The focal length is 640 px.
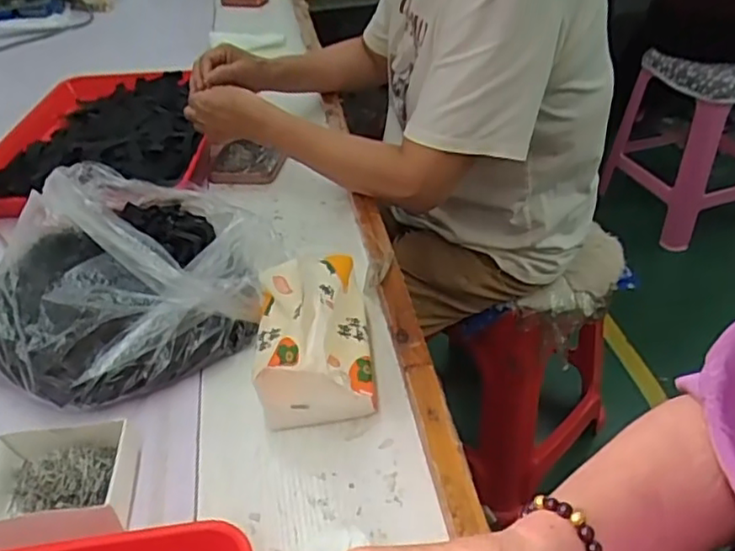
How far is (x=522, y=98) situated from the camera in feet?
2.19

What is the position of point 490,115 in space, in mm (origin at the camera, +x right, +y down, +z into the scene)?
(124, -161, 652)

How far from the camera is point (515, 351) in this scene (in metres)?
0.96

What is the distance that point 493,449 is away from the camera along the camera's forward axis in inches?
44.33

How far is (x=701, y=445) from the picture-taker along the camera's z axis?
0.34 m

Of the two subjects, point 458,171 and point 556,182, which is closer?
point 458,171

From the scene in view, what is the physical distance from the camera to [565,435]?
1.10 meters

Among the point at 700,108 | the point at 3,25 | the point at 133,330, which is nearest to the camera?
the point at 133,330

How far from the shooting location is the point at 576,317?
935 millimetres

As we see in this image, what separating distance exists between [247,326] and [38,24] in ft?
3.79

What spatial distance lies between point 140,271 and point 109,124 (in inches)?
18.10

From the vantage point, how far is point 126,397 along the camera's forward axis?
1.786 ft

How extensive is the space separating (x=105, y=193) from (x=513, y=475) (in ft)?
2.64

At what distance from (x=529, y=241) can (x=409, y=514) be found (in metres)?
0.47

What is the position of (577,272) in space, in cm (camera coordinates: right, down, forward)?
(30.7, -0.5, 94.9)

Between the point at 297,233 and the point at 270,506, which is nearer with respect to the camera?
the point at 270,506

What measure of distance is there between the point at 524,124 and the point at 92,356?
1.607 feet

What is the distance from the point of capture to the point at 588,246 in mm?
971

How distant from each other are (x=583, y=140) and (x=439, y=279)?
0.816ft

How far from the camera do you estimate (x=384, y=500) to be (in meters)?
0.47

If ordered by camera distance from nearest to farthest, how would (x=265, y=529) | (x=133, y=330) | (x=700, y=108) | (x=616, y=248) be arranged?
(x=265, y=529) → (x=133, y=330) → (x=616, y=248) → (x=700, y=108)

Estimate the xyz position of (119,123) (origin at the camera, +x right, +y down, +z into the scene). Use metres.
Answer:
(-0.362, -0.223, 0.934)

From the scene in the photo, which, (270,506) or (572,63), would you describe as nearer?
(270,506)
